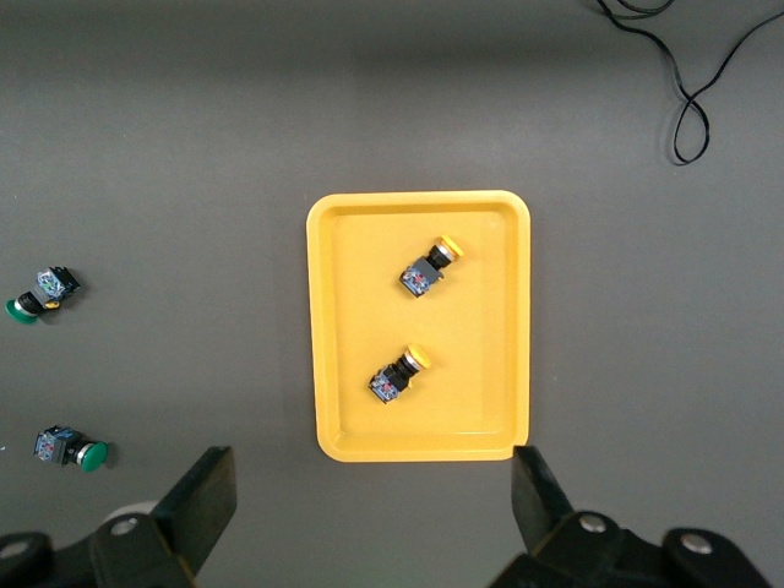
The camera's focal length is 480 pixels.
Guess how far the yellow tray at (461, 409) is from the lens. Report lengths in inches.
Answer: I'd say 24.1 in.
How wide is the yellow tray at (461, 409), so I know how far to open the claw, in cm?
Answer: My estimate is 26.5 cm.
